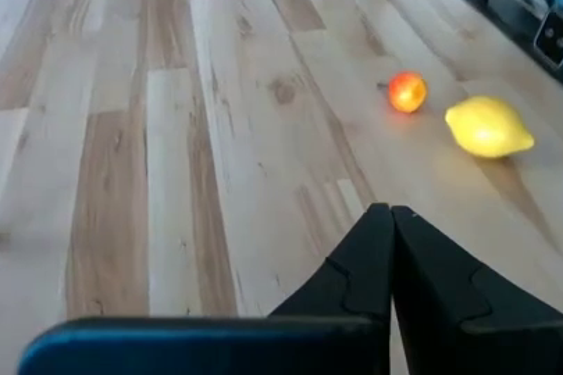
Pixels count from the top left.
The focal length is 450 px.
> To grasp the small orange fruit at column 408, row 89, what opening width is needed?
2.9 cm
> Judging by the image, how wide do you think the yellow lemon is?
4.6 cm
> What's the distance from my viewpoint to the small orange fruit at column 408, row 89?
36.0 cm
